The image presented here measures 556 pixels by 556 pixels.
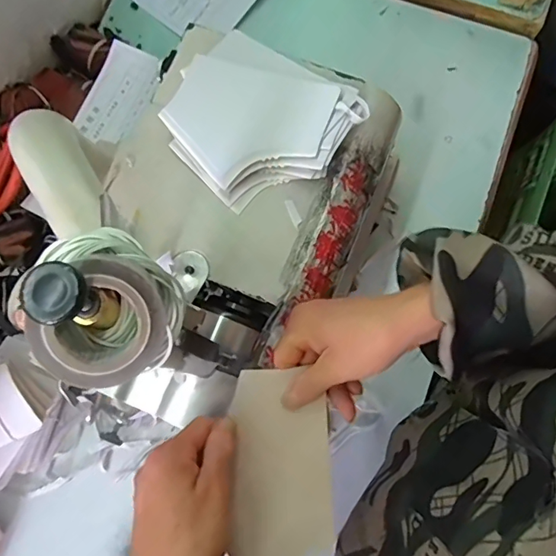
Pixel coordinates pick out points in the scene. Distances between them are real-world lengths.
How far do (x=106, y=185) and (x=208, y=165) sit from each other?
0.096 meters

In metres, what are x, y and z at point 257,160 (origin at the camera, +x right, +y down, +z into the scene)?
(-0.017, -0.100, 0.402)

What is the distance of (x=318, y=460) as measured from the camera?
14.08 inches

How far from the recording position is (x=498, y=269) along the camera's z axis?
30.7 centimetres

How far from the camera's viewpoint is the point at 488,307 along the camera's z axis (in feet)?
1.006

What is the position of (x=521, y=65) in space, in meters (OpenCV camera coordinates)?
(0.301, -0.263, 0.588)

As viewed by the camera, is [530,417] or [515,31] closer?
[530,417]

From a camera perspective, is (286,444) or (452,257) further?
(286,444)

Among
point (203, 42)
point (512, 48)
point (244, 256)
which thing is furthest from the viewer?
point (512, 48)

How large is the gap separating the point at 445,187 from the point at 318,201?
0.739ft

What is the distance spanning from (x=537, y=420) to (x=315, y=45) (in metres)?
0.499

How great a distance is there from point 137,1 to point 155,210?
0.381 meters

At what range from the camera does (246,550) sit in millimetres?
317

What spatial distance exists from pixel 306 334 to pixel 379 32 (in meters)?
0.438

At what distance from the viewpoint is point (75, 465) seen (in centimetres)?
51.4

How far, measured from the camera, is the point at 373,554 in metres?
0.394

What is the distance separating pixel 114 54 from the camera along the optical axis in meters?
0.527

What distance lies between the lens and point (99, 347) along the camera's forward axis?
21.3 centimetres

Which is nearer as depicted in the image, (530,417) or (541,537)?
(541,537)

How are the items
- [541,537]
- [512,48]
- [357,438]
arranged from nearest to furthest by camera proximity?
[541,537] → [357,438] → [512,48]

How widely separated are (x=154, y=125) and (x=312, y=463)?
0.317 m

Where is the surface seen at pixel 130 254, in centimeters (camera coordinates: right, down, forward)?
(-6.7, -1.1, 21.4)

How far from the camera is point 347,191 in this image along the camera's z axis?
0.414 meters
